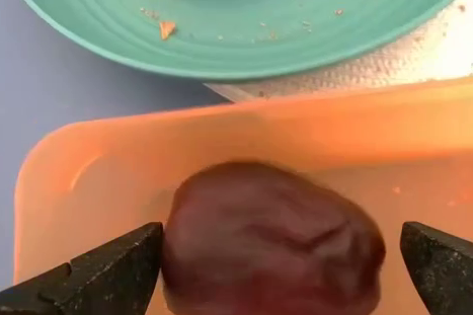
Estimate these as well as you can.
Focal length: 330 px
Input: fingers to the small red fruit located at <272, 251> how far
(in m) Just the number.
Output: 0.017
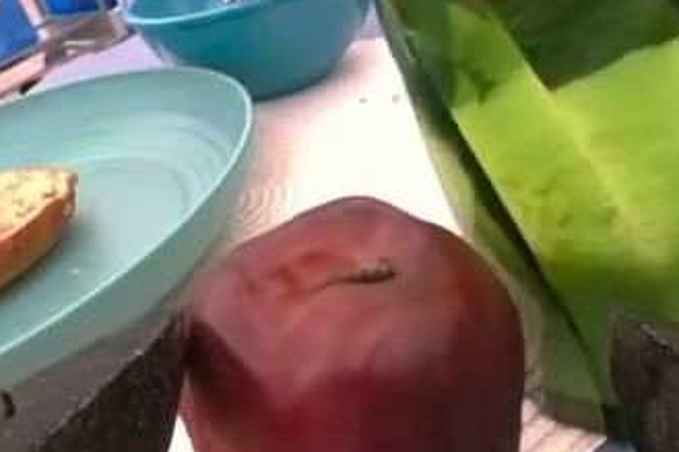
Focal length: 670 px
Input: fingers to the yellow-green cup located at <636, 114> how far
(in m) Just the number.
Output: 0.050
